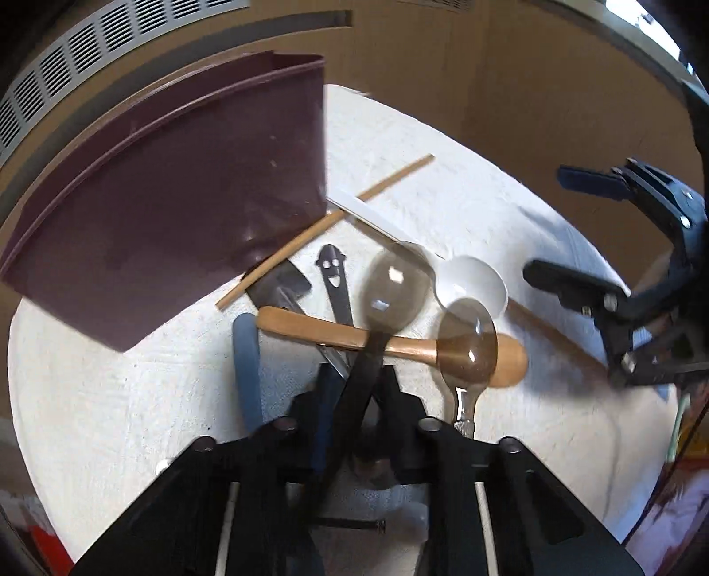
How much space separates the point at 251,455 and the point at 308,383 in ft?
0.24

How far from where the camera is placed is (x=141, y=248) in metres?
0.09

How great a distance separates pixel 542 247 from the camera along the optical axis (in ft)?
0.58

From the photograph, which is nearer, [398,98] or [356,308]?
[356,308]

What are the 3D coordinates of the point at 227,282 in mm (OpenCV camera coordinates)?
(-80, -11, 156)

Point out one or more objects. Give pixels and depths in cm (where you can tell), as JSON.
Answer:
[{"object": "wooden spoon", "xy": [398, 346], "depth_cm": 13.4}, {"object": "smoky clear spoon", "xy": [395, 287]}, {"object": "white towel", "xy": [111, 399]}, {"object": "white plastic spoon", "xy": [473, 279], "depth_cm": 16.2}, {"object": "maroon utensil bin", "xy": [177, 212], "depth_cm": 9.3}, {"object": "black smiley-handled utensil", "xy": [334, 279], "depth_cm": 16.2}]

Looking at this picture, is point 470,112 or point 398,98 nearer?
point 398,98

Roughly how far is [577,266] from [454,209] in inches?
4.66

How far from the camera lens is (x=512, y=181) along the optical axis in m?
0.21

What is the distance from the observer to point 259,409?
12.6 centimetres

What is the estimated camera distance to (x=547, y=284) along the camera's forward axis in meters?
0.11

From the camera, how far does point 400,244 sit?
0.17 m

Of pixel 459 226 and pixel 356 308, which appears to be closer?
pixel 356 308

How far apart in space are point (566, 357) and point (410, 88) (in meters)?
0.53

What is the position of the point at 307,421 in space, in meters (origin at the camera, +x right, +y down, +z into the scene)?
(-0.016, 0.039, 0.081)

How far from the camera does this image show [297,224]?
0.511ft

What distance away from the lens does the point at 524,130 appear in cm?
49.4

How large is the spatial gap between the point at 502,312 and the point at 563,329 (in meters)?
0.05
